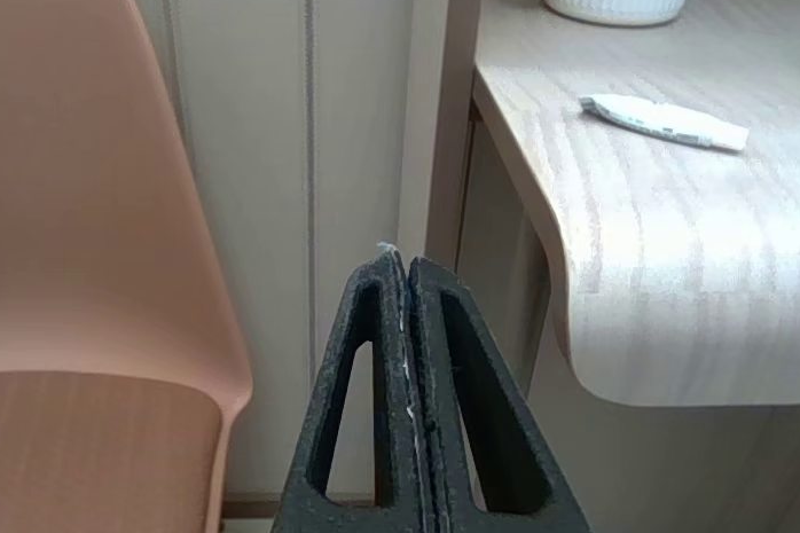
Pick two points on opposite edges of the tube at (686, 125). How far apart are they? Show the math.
Real size ~ 7.5 cm
Edges: (579, 99), (747, 141)
Size in the image = sqrt((747 - 579)**2 + (141 - 99)**2) = 173 px
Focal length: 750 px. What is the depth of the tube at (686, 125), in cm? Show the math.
Distance = focal length * real size / size in the image = 750 * 7.5 / 173 = 32.5 cm
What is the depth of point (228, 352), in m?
0.641
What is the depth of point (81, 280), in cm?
63.6
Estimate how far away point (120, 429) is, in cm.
58.0
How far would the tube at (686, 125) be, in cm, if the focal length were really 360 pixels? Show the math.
Distance = focal length * real size / size in the image = 360 * 7.5 / 173 = 15.6 cm
